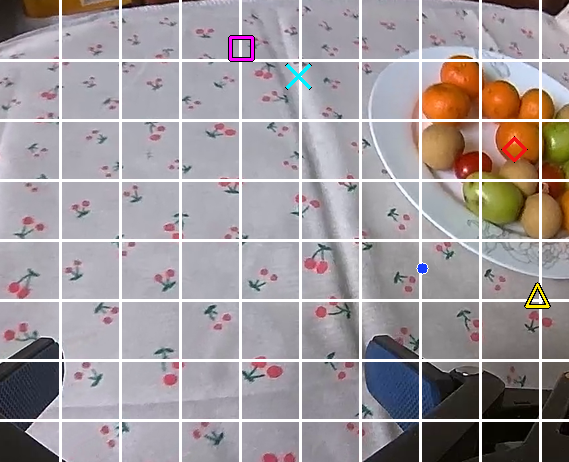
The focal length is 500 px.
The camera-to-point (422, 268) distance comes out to two hundred sixty-two millimetres.
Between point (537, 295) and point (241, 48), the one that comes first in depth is point (537, 295).
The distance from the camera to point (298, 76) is three hundred forty-one millimetres.
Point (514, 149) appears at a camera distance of two hundred eighty-nine millimetres.
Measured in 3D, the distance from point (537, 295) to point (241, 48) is two hundred sixty-three millimetres.
